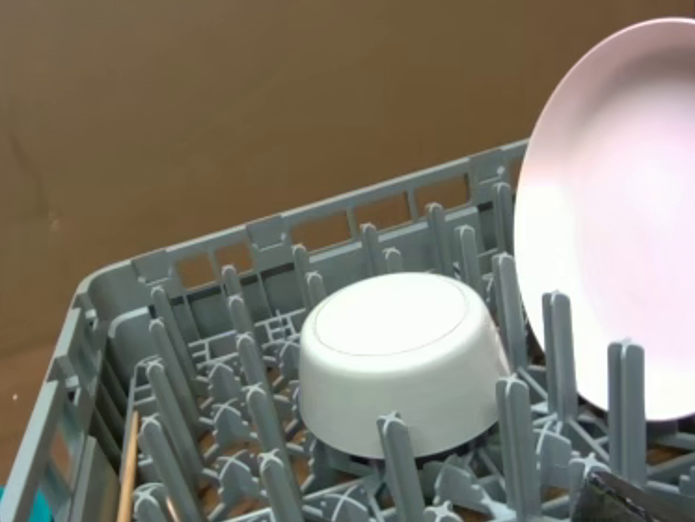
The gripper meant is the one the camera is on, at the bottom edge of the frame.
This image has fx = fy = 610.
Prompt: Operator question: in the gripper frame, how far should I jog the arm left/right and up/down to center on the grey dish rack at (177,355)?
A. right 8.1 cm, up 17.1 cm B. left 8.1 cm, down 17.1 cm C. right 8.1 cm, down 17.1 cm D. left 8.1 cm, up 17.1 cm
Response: B.

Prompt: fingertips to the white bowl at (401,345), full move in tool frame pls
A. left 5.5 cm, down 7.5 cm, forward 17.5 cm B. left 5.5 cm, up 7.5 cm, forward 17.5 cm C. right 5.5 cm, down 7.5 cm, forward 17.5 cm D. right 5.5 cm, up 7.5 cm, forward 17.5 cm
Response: C.

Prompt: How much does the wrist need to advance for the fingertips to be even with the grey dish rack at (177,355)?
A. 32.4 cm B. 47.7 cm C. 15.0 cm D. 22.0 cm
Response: A.

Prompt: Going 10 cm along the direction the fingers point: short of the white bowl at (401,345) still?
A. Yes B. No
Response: A.

